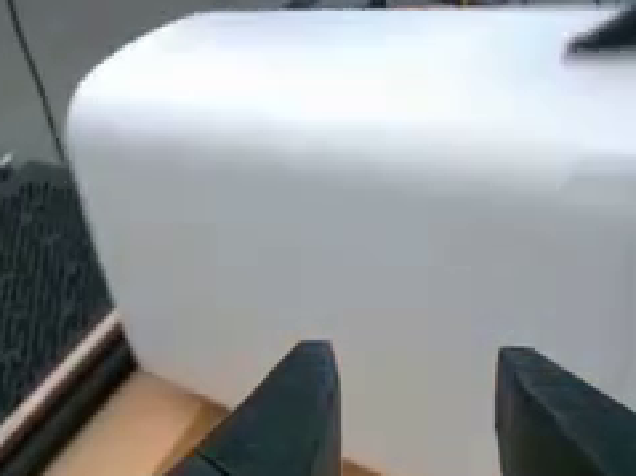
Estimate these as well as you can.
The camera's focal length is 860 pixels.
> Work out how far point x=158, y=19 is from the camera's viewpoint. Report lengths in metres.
Approximately 2.700 m.
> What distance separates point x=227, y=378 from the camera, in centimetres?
Estimated at 43.1 cm.
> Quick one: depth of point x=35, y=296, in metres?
About 0.859 m from the camera.
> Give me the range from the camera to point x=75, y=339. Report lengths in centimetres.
I'd estimate 81.2 cm.
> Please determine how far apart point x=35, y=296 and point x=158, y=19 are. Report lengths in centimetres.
I get 199.4 cm.
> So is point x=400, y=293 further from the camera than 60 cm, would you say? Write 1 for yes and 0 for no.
0
